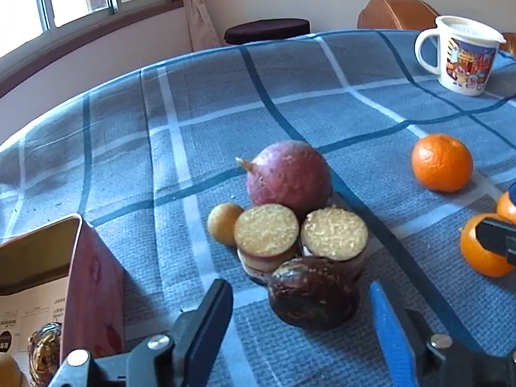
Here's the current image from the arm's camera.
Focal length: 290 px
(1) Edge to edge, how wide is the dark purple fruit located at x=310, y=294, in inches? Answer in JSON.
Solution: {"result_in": 1.5}
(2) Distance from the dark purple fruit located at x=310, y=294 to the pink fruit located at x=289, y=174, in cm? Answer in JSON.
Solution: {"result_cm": 6.7}
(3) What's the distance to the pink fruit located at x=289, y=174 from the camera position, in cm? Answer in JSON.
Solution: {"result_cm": 15.3}
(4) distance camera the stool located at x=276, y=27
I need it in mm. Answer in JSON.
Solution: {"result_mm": 1653}
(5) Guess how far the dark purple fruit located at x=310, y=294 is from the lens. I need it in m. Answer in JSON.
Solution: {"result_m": 0.112}
